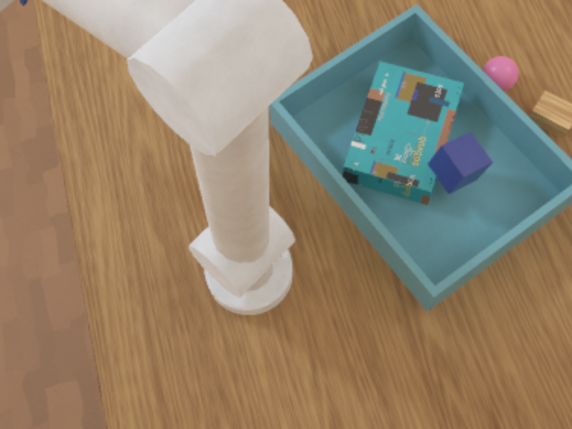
Input: depth of the spot at (449,93) relative to the spot at (245,155), how much more
Answer in m. Number only.
Output: 0.54
Input: Give the depth of the ball @ (502,72) relative to the camera. Answer in m. Number only.
Output: 1.26
Input: what depth is the block @ (460,163) at
Answer in m. Number only.
Output: 1.15
Input: Checking: how far is the box @ (402,131) from my camera right now (m)? Number only.
Output: 1.23
Input: Please estimate how far the block @ (460,163) lies from the box @ (402,131). Answer in m. Number only.
Output: 0.12
Input: I'm wondering how far the ball @ (502,72) is from the spot at (489,136). Answer in m. Number only.
Output: 0.10
